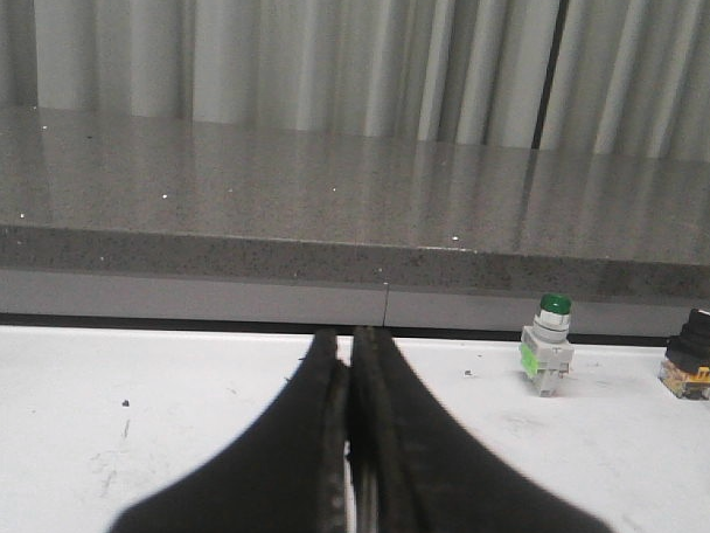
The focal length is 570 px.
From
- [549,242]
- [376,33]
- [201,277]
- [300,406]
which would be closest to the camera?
[300,406]

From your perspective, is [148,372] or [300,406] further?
[148,372]

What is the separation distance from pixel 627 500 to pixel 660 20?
1.037 m

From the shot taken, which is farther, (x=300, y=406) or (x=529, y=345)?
(x=529, y=345)

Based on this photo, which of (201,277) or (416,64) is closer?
(201,277)

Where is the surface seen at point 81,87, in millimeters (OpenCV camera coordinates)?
(-498, -326, 1036)

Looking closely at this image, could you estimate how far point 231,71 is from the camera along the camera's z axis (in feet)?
3.419

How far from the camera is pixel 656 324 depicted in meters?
0.589

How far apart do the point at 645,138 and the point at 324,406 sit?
128.0cm

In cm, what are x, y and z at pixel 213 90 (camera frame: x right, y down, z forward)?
(-26.3, -32.6, 105.1)

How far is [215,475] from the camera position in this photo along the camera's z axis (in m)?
0.068

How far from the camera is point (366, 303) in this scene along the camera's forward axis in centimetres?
54.9

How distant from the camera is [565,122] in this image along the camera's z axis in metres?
1.151

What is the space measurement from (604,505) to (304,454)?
37.1 centimetres

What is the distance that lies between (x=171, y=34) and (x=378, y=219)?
0.681 meters

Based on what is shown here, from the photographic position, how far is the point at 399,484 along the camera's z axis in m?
0.072

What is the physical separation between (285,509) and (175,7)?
1.127 metres

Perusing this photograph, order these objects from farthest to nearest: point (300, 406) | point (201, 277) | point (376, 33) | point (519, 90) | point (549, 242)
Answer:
point (519, 90)
point (376, 33)
point (549, 242)
point (201, 277)
point (300, 406)

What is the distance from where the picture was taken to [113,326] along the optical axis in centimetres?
52.7

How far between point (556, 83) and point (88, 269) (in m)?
0.942

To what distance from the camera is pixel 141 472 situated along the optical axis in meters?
0.365

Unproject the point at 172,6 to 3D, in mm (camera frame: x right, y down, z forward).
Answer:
(-329, -468, 1018)

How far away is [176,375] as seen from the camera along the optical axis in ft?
1.523
